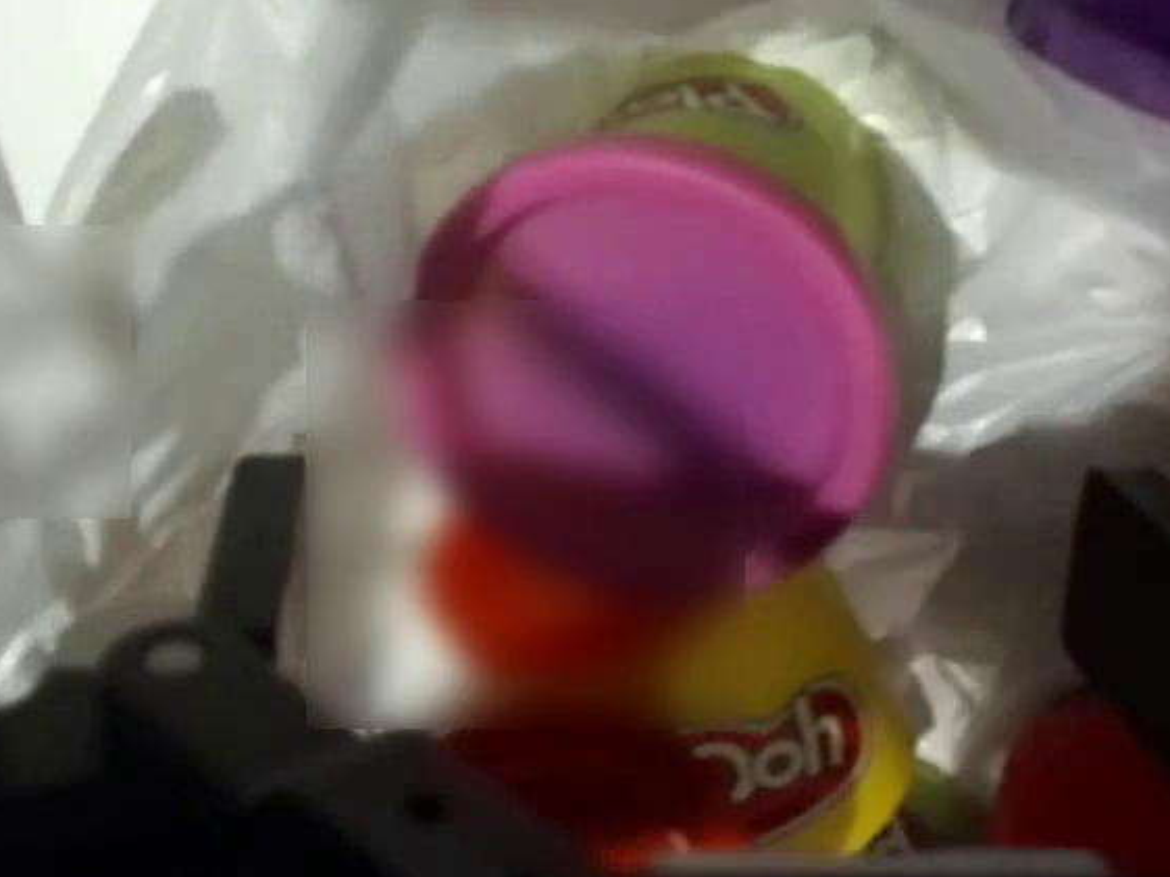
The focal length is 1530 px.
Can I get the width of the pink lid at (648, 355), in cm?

5.0

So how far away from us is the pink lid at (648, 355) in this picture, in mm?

153

